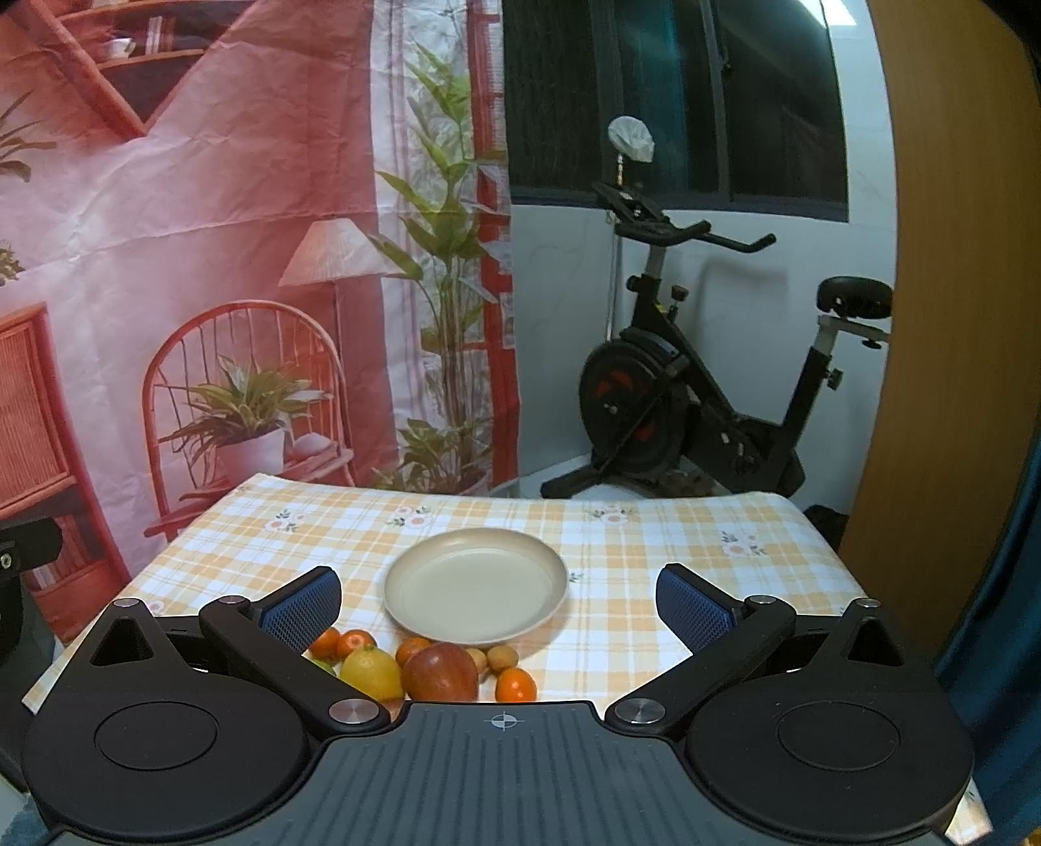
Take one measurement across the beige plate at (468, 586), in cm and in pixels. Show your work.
True size ~ 19.5 cm
Edge pixels: (384, 586), (567, 586)
Apparent size = 567 - 384 = 183 px
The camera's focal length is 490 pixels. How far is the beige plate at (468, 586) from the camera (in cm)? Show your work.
Distance from the camera = focal length * true size / apparent size = 490 * 19.5 / 183 = 52.2 cm
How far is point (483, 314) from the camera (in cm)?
115.0
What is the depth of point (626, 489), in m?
1.68
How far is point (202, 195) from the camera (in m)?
0.62
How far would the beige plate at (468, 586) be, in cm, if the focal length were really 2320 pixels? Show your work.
Distance from the camera = focal length * true size / apparent size = 2320 * 19.5 / 183 = 247.2 cm
